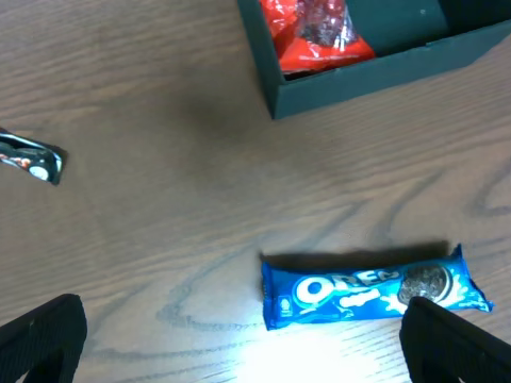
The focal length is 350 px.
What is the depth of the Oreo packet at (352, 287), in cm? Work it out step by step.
Actual size: about 16.6 cm
Opposite edges: (264, 295), (469, 278)
Size in the image = sqrt((469 - 264)^2 + (295 - 278)^2) = 206 px
Depth = focal length * actual size / size in the image = 350 * 16.6 / 206 = 28.2 cm
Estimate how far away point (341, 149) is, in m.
0.334
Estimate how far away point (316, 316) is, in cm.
28.2
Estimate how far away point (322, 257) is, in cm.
32.2
